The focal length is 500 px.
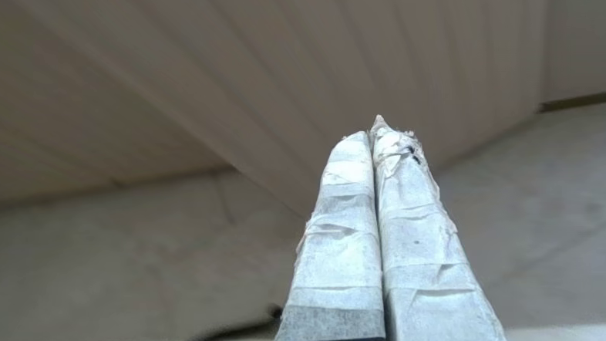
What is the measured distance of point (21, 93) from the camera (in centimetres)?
75.2

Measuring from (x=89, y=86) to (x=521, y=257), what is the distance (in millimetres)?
712

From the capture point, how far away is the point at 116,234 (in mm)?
1117

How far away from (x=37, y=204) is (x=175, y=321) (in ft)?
1.72

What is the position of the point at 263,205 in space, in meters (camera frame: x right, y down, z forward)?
(-0.077, 0.071, 1.012)

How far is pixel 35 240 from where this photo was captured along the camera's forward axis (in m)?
1.21

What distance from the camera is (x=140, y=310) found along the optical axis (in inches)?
40.38

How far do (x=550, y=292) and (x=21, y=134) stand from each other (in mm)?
909

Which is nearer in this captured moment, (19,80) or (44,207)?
(19,80)

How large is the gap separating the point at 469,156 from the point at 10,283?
3.520 feet

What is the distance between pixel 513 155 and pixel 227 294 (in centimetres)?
58.9

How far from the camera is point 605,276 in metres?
0.72

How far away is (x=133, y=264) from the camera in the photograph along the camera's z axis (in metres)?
1.07

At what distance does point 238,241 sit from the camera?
1.00 metres

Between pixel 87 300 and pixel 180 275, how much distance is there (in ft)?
0.76

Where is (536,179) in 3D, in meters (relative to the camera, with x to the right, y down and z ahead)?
(0.396, 0.015, 0.810)

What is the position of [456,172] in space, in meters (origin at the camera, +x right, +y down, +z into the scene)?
(0.277, 0.003, 0.870)

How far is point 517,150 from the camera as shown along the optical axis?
84.1 centimetres

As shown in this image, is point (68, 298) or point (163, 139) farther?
point (68, 298)

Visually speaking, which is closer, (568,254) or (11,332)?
(568,254)

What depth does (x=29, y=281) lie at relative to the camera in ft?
3.83

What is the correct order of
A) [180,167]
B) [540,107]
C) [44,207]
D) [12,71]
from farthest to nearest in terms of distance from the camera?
[44,207] > [180,167] > [540,107] > [12,71]

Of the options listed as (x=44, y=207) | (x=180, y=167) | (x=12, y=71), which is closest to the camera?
(x=12, y=71)
